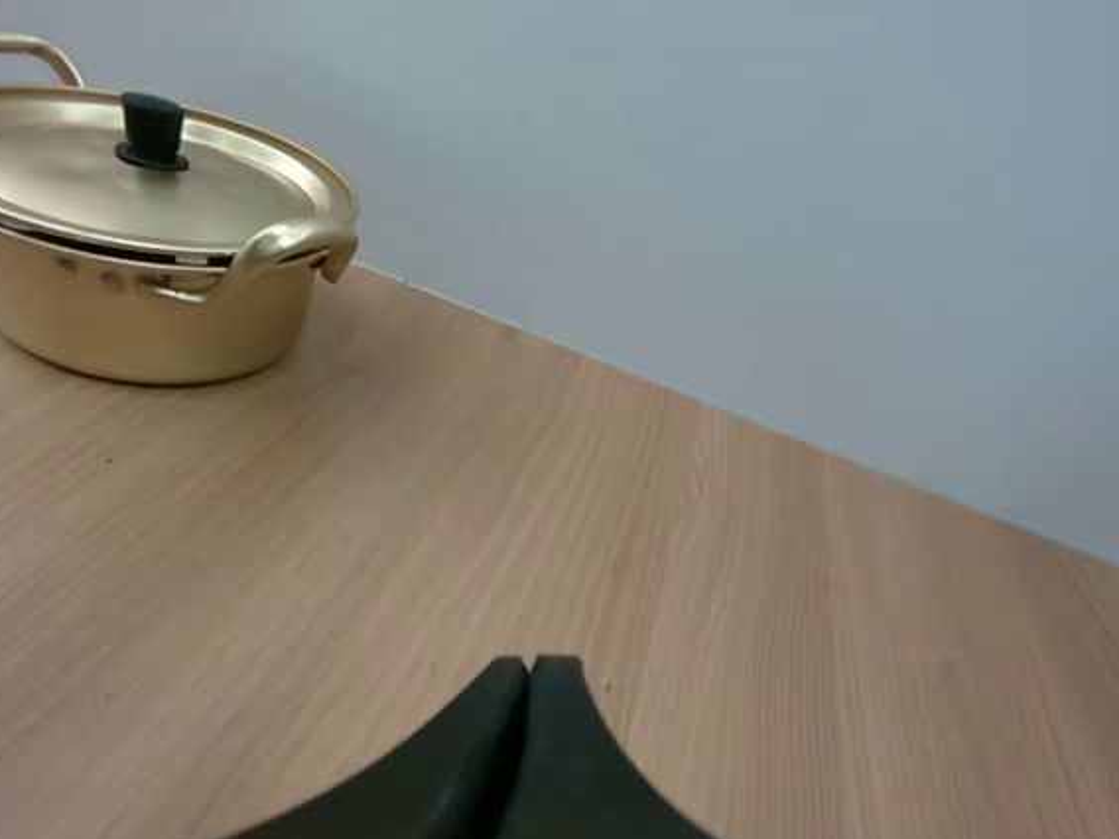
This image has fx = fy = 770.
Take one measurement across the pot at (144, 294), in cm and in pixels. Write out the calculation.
Real size ~ 11.8 cm
Opposite edges: (77, 372), (184, 109)
Size in pixels = sqrt((184 - 77)**2 + (372 - 109)**2) = 284 px
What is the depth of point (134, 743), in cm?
21.2
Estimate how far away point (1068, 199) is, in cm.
38.6
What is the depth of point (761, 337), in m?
0.46
